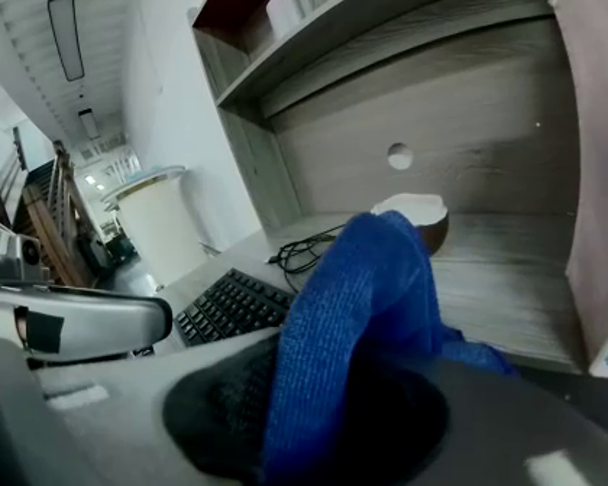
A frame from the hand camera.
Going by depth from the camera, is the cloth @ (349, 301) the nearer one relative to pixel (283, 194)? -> Yes.
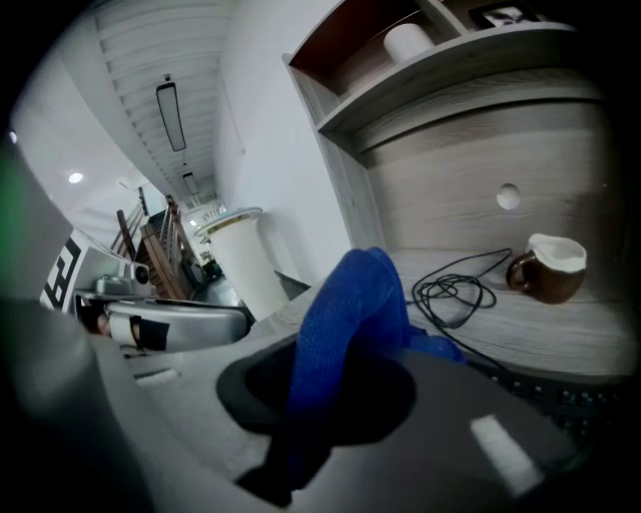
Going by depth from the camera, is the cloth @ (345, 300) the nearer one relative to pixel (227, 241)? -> Yes.
